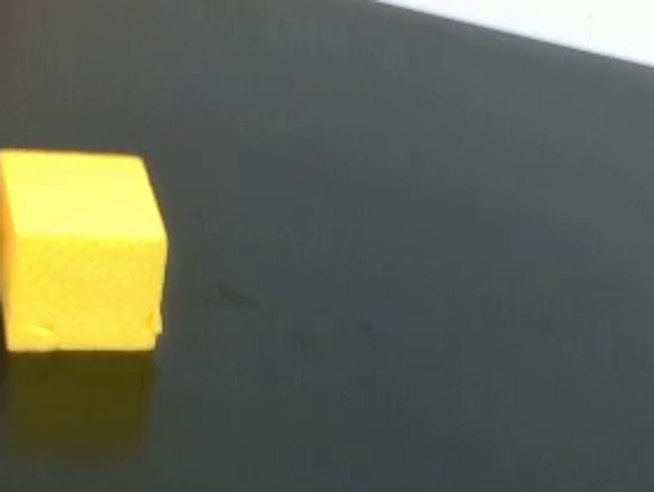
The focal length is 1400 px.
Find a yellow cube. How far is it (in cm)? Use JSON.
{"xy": [80, 249], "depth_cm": 43.3}
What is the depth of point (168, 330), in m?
0.467
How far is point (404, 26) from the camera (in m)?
0.680
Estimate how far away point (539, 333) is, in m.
0.524
